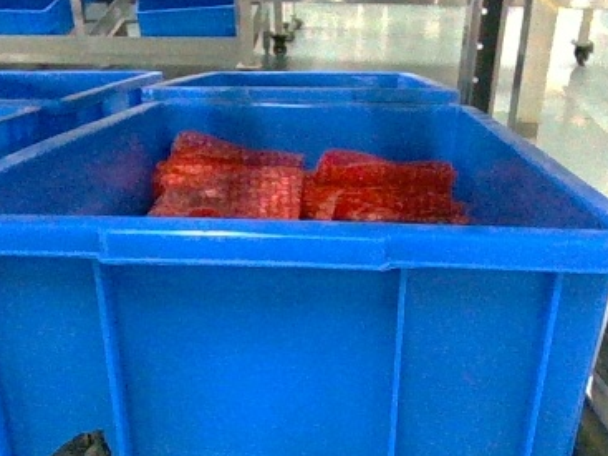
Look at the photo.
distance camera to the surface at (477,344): 29.1 cm
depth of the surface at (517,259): 27.0 cm
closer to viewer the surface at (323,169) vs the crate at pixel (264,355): the crate at pixel (264,355)
